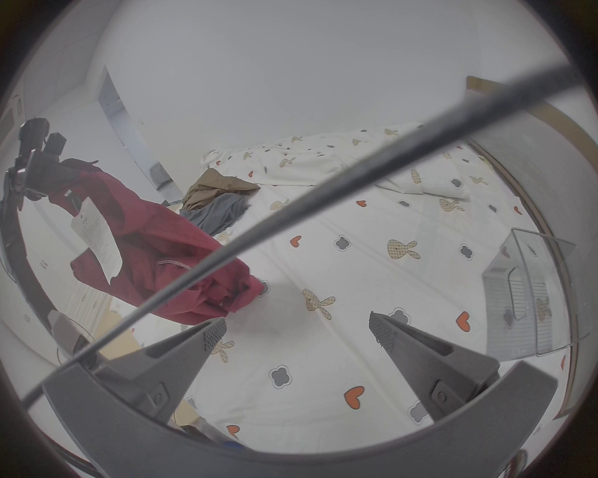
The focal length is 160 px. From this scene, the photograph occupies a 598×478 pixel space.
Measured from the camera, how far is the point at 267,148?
0.944 m

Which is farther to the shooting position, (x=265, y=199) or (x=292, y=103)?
(x=292, y=103)

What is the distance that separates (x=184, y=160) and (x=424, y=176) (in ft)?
7.001

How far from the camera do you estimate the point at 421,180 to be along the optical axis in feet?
1.402

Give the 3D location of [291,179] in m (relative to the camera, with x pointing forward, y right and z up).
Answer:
(0.721, -0.032, 0.274)

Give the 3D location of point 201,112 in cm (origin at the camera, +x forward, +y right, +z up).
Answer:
(100.9, -81.8, 106.3)

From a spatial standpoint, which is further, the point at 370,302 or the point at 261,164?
the point at 261,164

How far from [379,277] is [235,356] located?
0.379 m

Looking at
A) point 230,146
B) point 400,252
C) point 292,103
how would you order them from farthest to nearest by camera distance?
1. point 230,146
2. point 292,103
3. point 400,252

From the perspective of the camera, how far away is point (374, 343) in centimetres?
25.9

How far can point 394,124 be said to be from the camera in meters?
0.774

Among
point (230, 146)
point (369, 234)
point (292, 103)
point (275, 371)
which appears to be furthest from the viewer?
point (230, 146)

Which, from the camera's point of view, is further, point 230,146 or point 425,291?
point 230,146

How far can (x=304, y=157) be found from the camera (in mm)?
693

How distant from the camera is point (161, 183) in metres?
3.430

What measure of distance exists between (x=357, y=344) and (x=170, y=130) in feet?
7.139

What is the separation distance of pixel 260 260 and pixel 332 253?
21.2 centimetres

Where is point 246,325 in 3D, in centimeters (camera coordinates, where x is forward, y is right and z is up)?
(35.4, -12.8, -21.0)

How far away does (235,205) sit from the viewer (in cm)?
64.9

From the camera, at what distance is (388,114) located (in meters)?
0.743

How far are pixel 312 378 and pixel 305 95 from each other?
1281mm

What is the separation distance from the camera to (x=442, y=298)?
261 mm

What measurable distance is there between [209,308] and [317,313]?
23.2 centimetres
